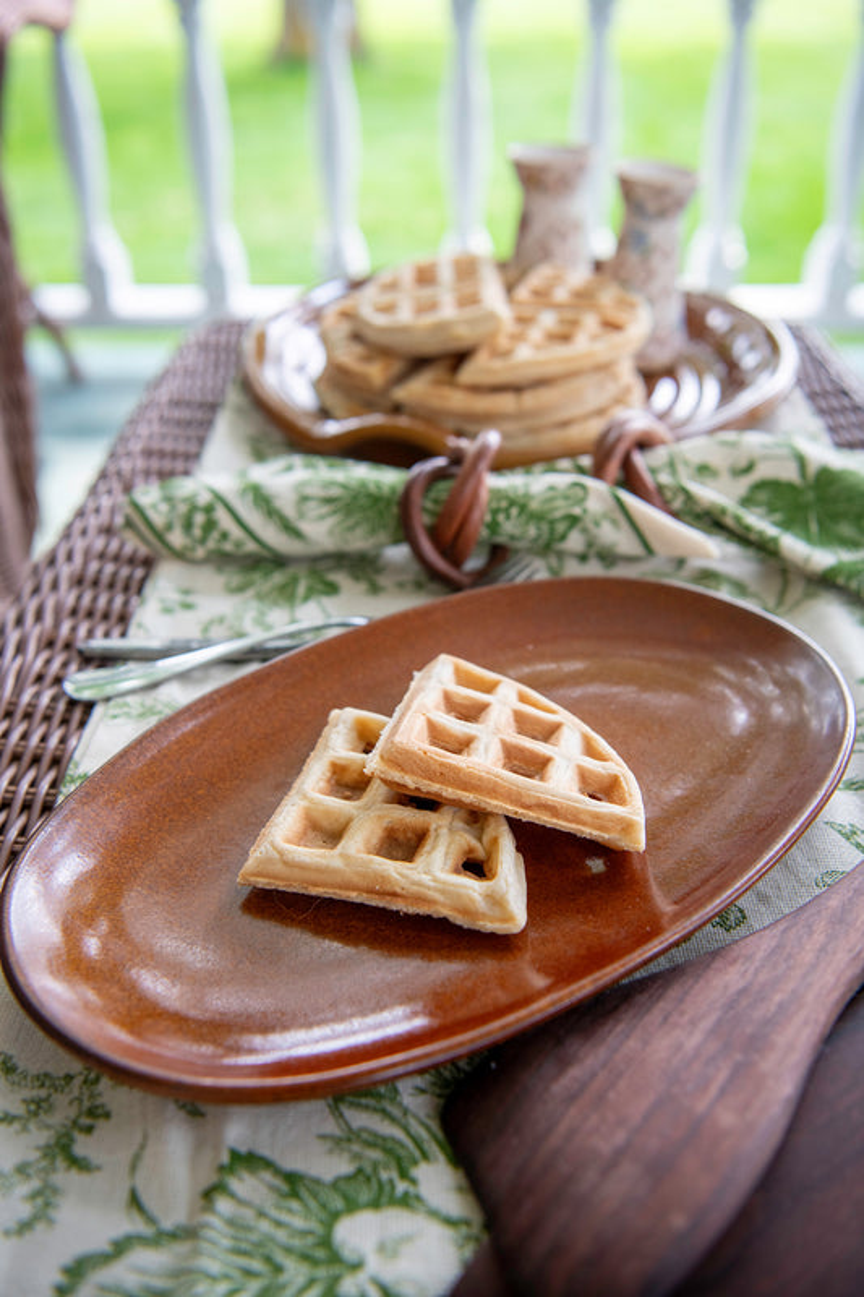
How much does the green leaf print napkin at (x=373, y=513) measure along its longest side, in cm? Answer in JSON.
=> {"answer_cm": 26.2}
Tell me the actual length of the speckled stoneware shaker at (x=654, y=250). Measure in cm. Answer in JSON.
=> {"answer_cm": 11.6}
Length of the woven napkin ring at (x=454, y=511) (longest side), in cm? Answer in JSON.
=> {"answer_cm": 6.2}
